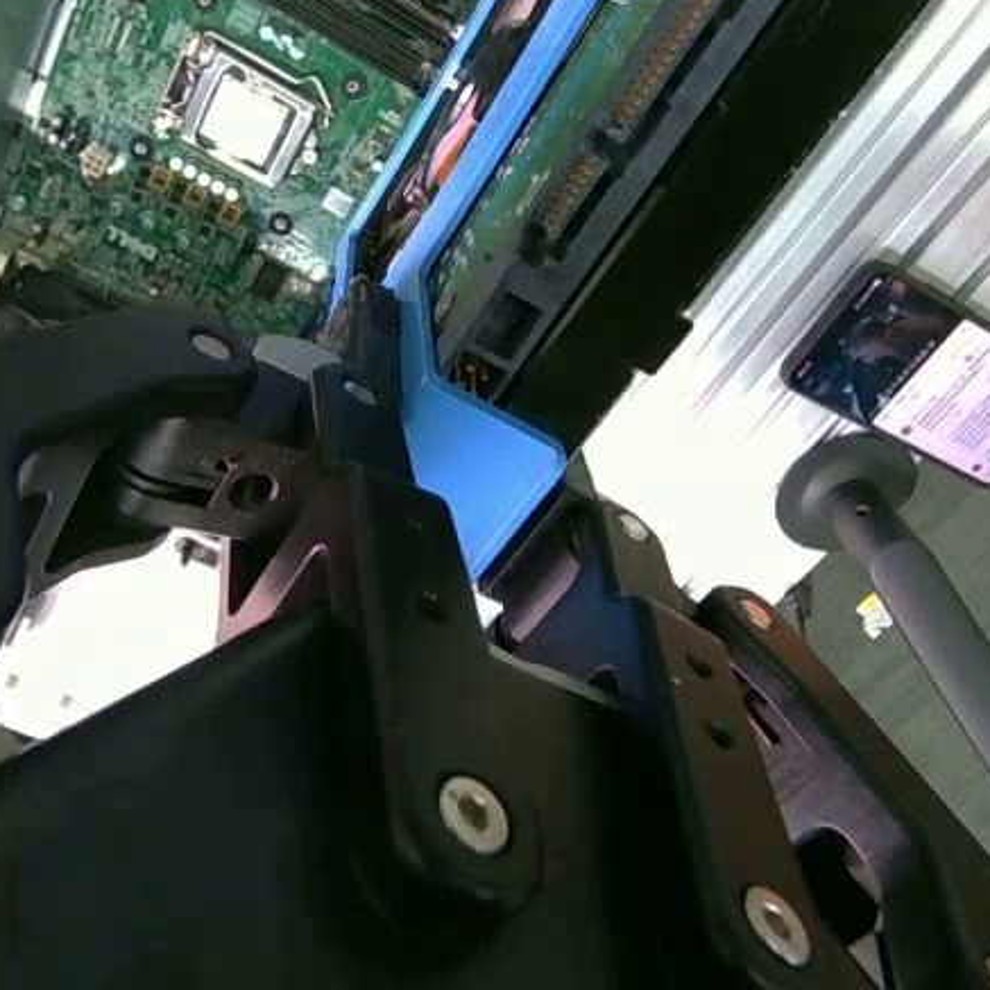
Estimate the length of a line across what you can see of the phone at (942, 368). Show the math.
Real size: about 7.7 cm
Edge pixels: (899, 441), (973, 316)
Size in the image = sqrt((973 - 899)^2 + (441 - 316)^2) = 145 px
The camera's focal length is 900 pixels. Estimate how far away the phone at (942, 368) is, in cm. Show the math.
Depth = focal length * real size / size in the image = 900 * 7.7 / 145 = 47.8 cm
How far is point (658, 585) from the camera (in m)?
0.12
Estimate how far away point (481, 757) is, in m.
0.07
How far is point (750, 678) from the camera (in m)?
0.11
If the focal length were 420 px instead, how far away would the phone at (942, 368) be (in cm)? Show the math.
Depth = focal length * real size / size in the image = 420 * 7.7 / 145 = 22.3 cm
